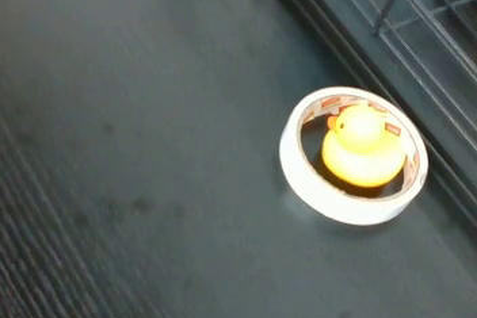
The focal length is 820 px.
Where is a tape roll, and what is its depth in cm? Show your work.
Location: (353, 210)
Opposite edges: (286, 124), (419, 190)
Size in pixels = √((419 - 286)² + (190 - 124)²) = 148 px
True size ≈ 9.0 cm
Depth = focal length · true size / size in pixels = 820 · 9.0 / 148 = 49.9 cm
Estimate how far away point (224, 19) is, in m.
0.548
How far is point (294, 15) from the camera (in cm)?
57.1
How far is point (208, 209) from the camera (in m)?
0.471
